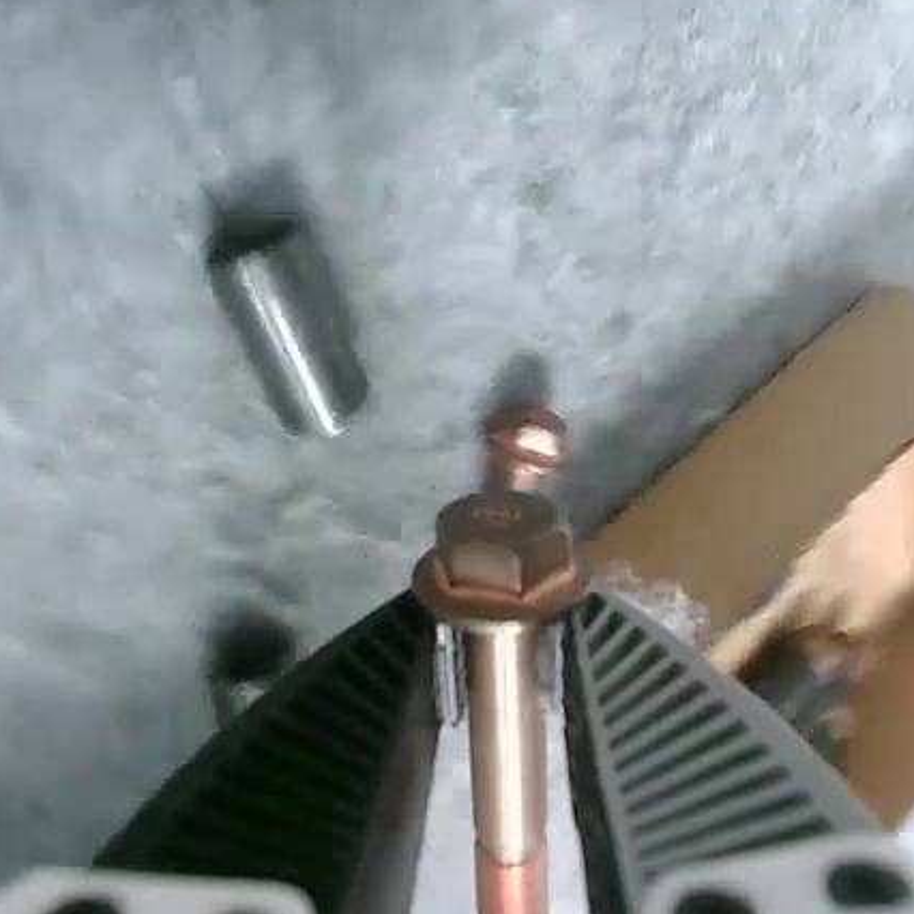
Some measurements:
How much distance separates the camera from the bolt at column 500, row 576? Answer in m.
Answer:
About 0.107 m.
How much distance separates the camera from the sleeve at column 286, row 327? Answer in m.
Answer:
About 0.163 m.
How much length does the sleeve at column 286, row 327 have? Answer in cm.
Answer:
Maybe 4.6 cm.
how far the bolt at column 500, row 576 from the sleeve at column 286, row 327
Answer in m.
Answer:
Just about 0.076 m.
